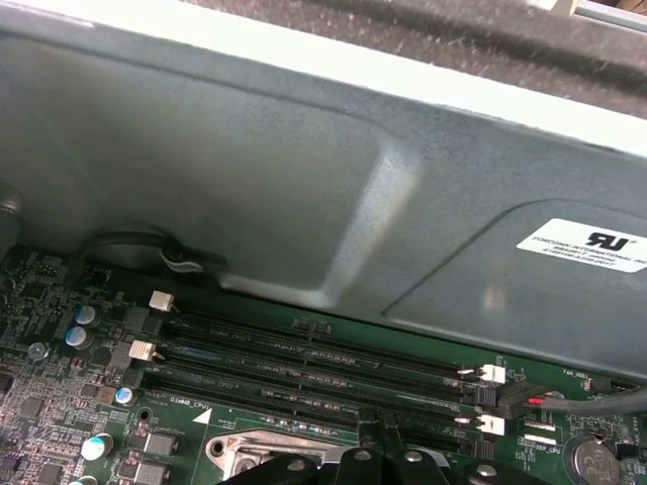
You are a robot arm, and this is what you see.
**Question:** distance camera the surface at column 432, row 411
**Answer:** 17.2 cm

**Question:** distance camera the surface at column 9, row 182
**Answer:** 12.1 cm

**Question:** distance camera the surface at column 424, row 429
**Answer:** 17.0 cm

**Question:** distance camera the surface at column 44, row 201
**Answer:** 13.1 cm

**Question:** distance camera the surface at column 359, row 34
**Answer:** 4.7 cm

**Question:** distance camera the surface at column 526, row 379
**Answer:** 18.6 cm

